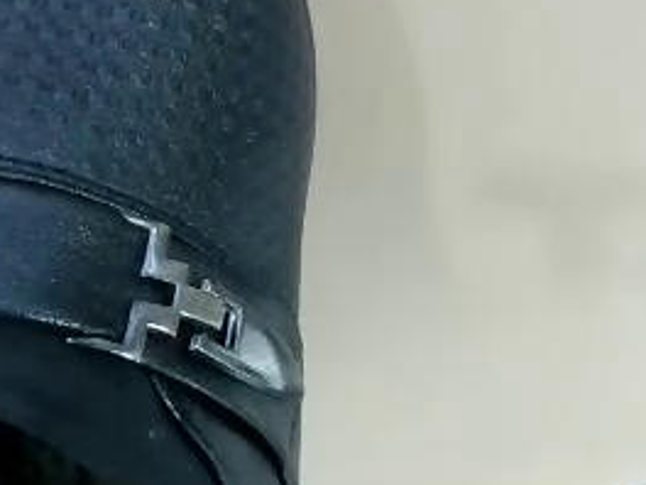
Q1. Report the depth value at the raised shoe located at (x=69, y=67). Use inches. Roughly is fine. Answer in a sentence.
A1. The raised shoe located at (x=69, y=67) sits 5 inches from the camera.

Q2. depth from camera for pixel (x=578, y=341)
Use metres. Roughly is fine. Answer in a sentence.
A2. From the viewpoint of this photo, pixel (x=578, y=341) is 0.38 metres away.

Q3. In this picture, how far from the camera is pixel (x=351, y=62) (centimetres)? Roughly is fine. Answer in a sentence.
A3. In camera coordinates, pixel (x=351, y=62) has a depth of 36 centimetres.

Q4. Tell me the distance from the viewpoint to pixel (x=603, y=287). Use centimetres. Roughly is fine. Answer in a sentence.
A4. From the viewpoint of this photo, pixel (x=603, y=287) is 38 centimetres away.

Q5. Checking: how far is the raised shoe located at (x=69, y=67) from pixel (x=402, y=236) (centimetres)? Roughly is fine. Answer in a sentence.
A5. The vector from the raised shoe located at (x=69, y=67) to pixel (x=402, y=236) has a length of 26 centimetres.

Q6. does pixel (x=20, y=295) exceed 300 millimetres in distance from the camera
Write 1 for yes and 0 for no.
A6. 0

